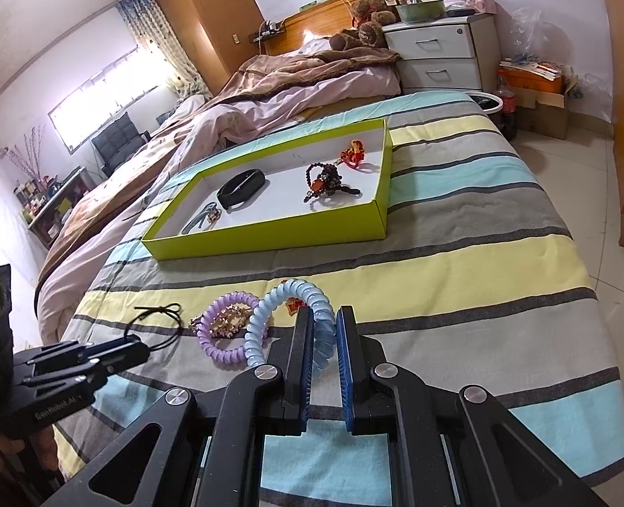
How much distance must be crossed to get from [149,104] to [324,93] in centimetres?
237.8

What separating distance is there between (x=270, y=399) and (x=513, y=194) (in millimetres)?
209

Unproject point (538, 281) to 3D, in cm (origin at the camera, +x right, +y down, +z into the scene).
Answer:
(12.9, 1.7, 12.8)

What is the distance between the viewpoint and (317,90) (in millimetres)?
928

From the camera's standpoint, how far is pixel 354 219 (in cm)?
19.5

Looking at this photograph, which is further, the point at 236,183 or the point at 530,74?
the point at 530,74

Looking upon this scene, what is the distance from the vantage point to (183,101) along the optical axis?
2377 millimetres

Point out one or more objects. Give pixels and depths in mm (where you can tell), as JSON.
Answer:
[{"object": "light blue spiral hair tie", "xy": [278, 304]}, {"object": "white nightstand", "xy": [442, 53], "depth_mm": 841}]

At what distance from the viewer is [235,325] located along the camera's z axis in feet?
0.651

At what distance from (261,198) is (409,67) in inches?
43.43

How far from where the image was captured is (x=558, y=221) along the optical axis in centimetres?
14.5

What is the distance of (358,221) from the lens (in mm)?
196

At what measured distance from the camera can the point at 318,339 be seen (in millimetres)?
120

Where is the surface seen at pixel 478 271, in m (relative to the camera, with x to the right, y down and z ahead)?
(0.099, 0.011, 0.152)

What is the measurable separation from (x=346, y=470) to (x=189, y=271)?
23.5 centimetres

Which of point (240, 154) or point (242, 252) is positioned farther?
point (240, 154)

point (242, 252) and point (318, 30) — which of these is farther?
point (318, 30)

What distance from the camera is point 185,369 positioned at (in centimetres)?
18.9
